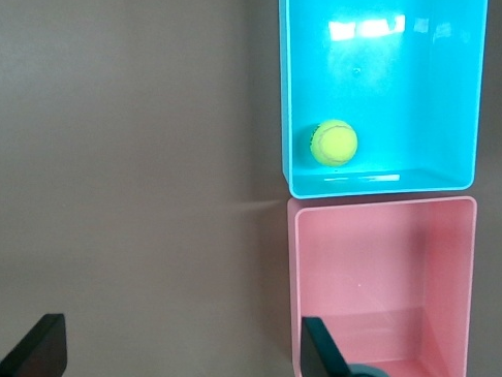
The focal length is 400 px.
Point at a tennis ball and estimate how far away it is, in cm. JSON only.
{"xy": [333, 145], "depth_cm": 54.6}
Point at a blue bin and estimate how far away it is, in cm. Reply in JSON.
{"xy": [383, 7], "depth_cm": 57.0}
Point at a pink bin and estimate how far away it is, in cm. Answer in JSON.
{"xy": [381, 269], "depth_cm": 64.6}
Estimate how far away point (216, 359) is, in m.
0.672
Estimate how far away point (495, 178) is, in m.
0.616
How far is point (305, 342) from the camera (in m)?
0.140
